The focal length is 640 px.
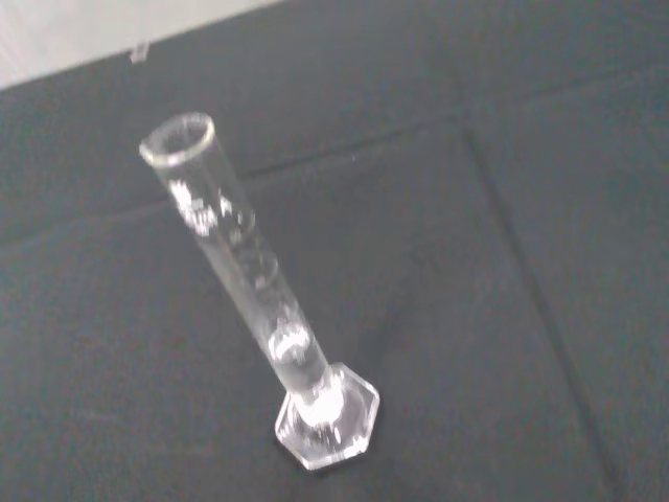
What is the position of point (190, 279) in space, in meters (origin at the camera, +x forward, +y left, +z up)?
(0.486, 0.111, -0.021)

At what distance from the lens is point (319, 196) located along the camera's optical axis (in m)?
0.51

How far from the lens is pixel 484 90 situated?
55.3 cm

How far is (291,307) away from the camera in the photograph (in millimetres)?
299

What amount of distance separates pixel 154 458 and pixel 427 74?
40.6 cm

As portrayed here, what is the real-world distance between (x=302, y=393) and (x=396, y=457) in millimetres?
62

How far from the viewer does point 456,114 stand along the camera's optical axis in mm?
540

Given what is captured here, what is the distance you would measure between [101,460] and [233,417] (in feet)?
0.28

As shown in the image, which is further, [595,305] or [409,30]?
[409,30]

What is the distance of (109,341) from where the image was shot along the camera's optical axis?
1.524 ft

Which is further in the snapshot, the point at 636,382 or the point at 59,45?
the point at 59,45

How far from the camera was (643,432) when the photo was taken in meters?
0.32

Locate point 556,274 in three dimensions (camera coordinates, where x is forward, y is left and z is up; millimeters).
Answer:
(397, -136, -14)

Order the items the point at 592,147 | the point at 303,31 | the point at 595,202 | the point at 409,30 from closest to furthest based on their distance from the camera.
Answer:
the point at 595,202 < the point at 592,147 < the point at 409,30 < the point at 303,31

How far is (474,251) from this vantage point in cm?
42.9

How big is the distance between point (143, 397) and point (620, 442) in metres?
0.28

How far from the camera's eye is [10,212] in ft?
2.05

